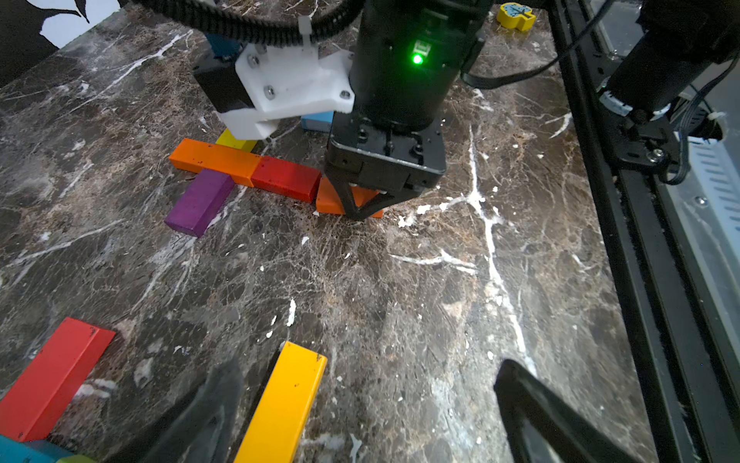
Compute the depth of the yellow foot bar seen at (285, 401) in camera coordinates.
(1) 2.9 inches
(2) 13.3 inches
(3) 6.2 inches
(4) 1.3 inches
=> 3
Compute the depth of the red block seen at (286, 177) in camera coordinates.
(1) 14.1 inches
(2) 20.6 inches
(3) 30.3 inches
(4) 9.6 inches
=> 4
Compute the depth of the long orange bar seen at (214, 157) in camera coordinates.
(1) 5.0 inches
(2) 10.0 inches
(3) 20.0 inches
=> 2
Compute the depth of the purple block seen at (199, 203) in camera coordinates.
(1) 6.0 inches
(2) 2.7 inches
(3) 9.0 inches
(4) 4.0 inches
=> 3
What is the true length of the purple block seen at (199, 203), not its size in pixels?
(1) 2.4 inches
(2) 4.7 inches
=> 1
